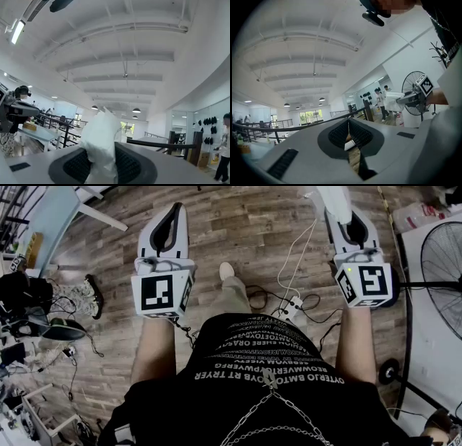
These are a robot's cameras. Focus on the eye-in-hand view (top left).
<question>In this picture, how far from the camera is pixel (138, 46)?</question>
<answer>2.36 m.</answer>
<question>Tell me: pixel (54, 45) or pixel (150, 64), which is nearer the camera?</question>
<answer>Pixel (54, 45).</answer>
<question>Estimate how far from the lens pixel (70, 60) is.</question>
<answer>3.12 m.</answer>
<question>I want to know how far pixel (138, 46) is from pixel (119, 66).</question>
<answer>1.23 m.</answer>
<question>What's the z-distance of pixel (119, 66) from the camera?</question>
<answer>3.40 m.</answer>
